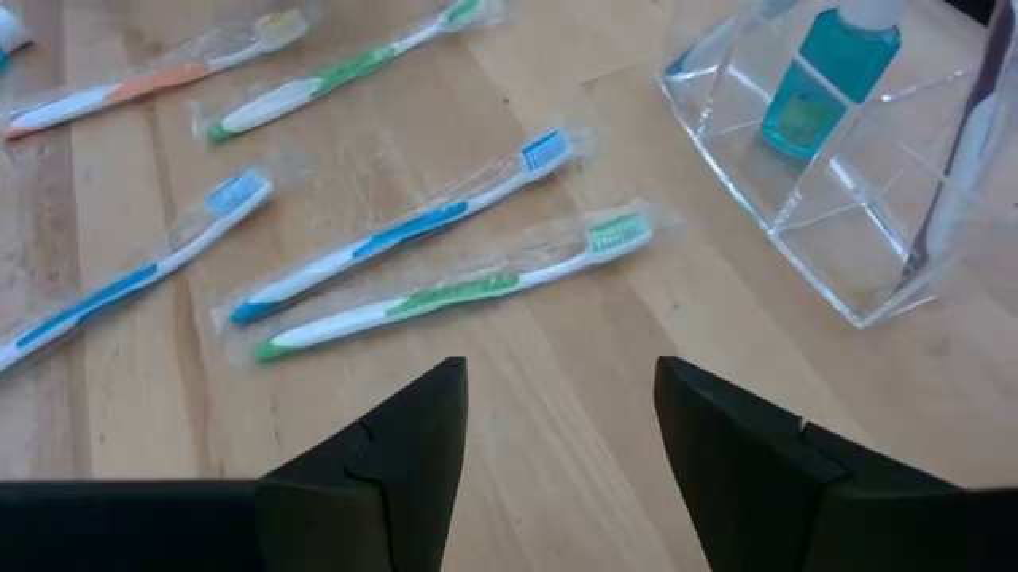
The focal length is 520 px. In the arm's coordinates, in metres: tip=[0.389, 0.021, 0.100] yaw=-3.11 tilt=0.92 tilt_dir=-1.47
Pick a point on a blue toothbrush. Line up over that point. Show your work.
Blue toothbrush: pixel (242, 193)
Where the gripper would land: (561, 478)
Gap right in the picture ≈ -0.151 m
Gap up in the picture ≈ 0.131 m
Picture right, in the arm's axes = (cos(yaw), sin(yaw)) = (cos(-3.11), sin(-3.11)) = (-1.000, -0.032)
Picture up, in the arm's axes = (-sin(yaw), cos(yaw)) = (0.032, -1.000)
Move = gap right · picture right + gap up · picture up = -0.151 · (-1.000, -0.032) + 0.131 · (0.032, -1.000) = (0.155, -0.126) m
New position = tip + move = (0.389, 0.021) + (0.155, -0.126) = (0.544, -0.105) m
Distance to move = √(0.155² + (-0.126)²) = 0.200 m
Already lined up (within 0.02 m)? 0.200 ≥ 0.02, so no
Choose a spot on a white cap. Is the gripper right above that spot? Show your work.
White cap: pixel (16, 37)
Where the gripper would land: (561, 478)
Gap right in the picture ≈ -0.338 m
Gap up in the picture ≈ 0.268 m
Picture right, in the arm's axes = (cos(yaw), sin(yaw)) = (cos(-3.11), sin(-3.11)) = (-1.000, -0.032)
Picture up, in the arm's axes = (-sin(yaw), cos(yaw)) = (0.032, -1.000)
Move = gap right · picture right + gap up · picture up = -0.338 · (-1.000, -0.032) + 0.268 · (0.032, -1.000) = (0.347, -0.257) m
New position = tip + move = (0.389, 0.021) + (0.347, -0.257) = (0.736, -0.236) m
Distance to move = √(0.347² + (-0.257)²) = 0.432 m
Lined up (within 0.02 m)? 0.432 ≥ 0.02, so no
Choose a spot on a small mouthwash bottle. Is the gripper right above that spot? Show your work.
Small mouthwash bottle: pixel (850, 48)
Where the gripper would land: (561, 478)
Gap right in the picture ≈ 0.128 m
Gap up in the picture ≈ 0.158 m
Picture right, in the arm's axes = (cos(yaw), sin(yaw)) = (cos(-3.11), sin(-3.11)) = (-1.000, -0.032)
Picture up, in the arm's axes = (-sin(yaw), cos(yaw)) = (0.032, -1.000)
Move = gap right · picture right + gap up · picture up = 0.128 · (-1.000, -0.032) + 0.158 · (0.032, -1.000) = (-0.123, -0.162) m
New position = tip + move = (0.389, 0.021) + (-0.123, -0.162) = (0.266, -0.141) m
Distance to move = √((-0.123)² + (-0.162)²) = 0.203 m
Lined up (within 0.02 m)? 0.203 ≥ 0.02, so no
